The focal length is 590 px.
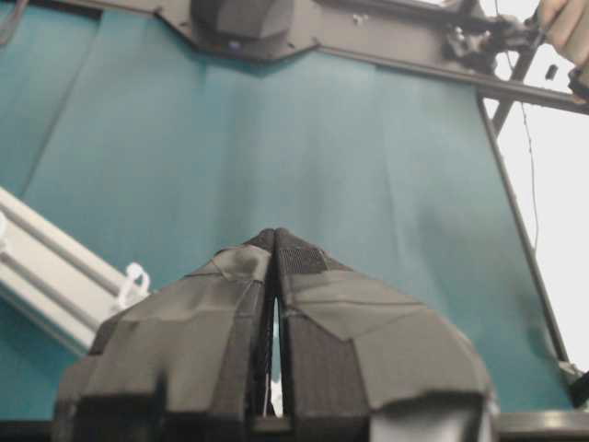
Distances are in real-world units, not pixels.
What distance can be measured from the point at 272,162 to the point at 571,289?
0.311m

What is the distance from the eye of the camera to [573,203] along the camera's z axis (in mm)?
646

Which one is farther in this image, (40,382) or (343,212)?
(343,212)

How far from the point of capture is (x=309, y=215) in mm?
545

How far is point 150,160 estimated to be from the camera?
1.792ft

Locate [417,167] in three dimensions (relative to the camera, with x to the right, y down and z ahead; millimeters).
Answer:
(141, -53, 627)

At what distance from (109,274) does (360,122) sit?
347 millimetres

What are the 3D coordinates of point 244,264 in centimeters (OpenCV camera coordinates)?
(-0.8, 0.9, 11.5)

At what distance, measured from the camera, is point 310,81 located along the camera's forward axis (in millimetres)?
693

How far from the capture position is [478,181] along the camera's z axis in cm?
63.3

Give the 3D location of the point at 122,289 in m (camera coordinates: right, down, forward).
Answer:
(-0.109, 0.049, 0.394)

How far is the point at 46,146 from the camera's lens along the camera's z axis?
20.88 inches

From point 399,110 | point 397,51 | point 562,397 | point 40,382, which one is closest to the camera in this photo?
point 40,382

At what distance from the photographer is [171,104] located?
1.998 feet

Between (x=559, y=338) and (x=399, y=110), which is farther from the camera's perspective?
(x=399, y=110)

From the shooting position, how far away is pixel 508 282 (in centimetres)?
54.3

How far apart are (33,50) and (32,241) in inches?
11.44

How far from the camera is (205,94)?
2.075ft

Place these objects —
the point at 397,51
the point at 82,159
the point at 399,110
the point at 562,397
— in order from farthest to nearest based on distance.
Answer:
the point at 397,51, the point at 399,110, the point at 82,159, the point at 562,397

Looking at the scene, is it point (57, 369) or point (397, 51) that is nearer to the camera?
point (57, 369)

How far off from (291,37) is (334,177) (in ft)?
0.819

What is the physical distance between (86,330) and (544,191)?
0.502 meters

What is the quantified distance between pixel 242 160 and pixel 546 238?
0.318 metres
